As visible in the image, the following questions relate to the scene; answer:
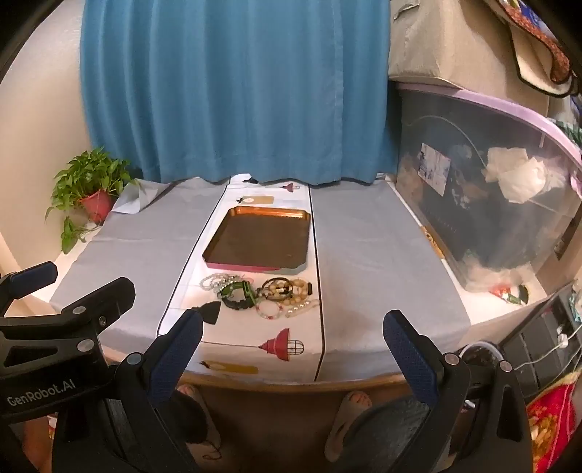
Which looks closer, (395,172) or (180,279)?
(180,279)

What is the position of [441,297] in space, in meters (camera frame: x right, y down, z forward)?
(0.342, 0.117, 0.420)

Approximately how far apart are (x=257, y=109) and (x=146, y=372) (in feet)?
2.520

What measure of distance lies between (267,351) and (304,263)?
211 mm

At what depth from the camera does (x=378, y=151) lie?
720mm

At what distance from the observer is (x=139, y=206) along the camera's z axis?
0.729 m

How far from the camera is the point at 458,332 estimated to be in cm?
36.0

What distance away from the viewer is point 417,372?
71mm

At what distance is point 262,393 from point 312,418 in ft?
0.713

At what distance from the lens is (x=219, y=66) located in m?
0.571

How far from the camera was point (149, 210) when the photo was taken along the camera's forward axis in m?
0.739

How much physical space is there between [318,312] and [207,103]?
75.3 centimetres

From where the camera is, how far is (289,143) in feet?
2.417

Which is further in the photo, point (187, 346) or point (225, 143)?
point (225, 143)

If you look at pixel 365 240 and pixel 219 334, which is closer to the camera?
pixel 219 334

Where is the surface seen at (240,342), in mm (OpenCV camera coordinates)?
(-92, 173, 366)

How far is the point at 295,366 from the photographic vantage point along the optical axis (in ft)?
1.271
